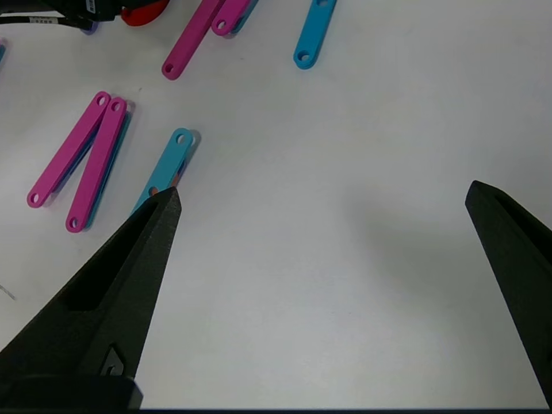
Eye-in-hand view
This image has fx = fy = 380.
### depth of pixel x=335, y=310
About 10.2 inches from the camera.

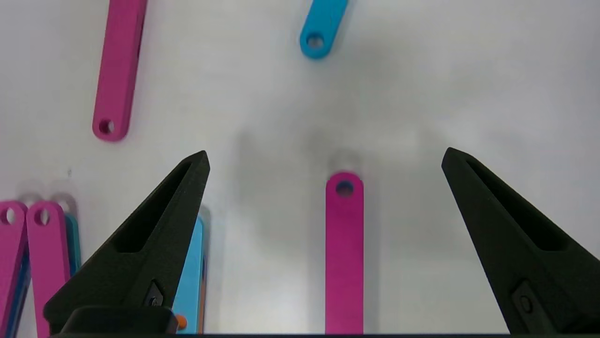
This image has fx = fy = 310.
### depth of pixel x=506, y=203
About 3.7 inches from the camera.

